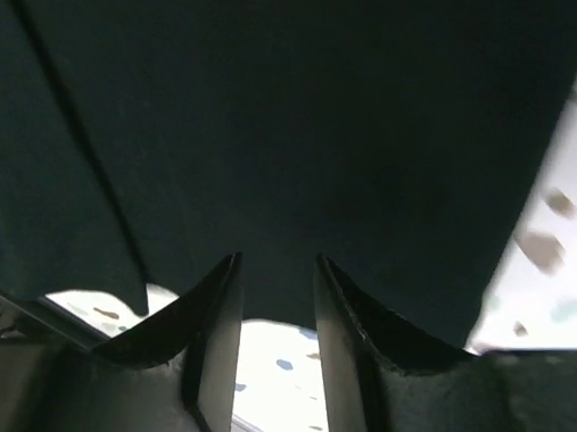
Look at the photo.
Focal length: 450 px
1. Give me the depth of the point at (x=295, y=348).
25.7 cm
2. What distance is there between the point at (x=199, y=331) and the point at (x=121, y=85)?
10.2 cm
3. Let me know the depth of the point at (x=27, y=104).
16.8 cm
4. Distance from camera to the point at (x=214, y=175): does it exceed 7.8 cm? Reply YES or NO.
YES
